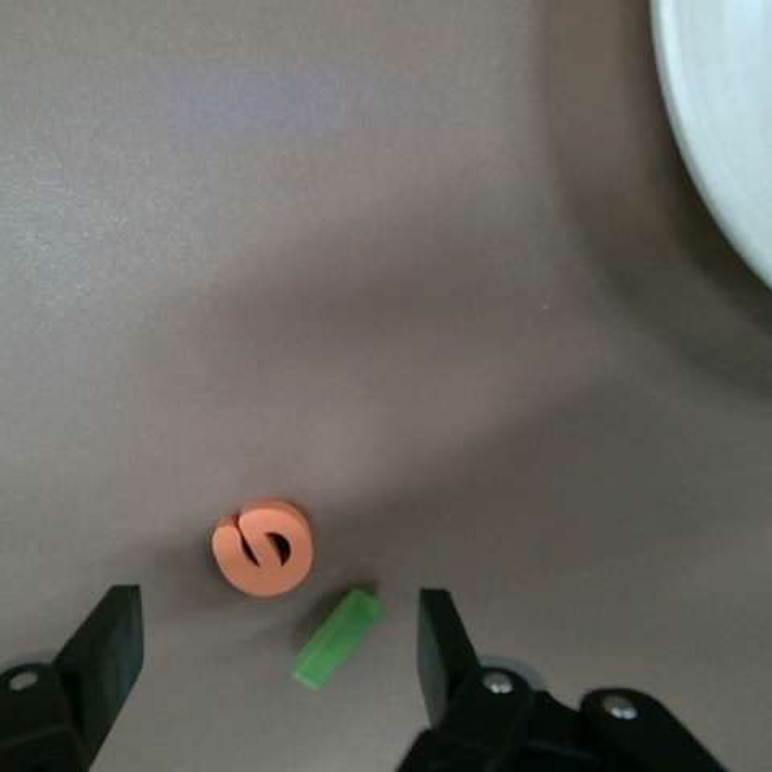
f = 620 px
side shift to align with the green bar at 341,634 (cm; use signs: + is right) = 1.5
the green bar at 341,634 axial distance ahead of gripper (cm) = 0.9
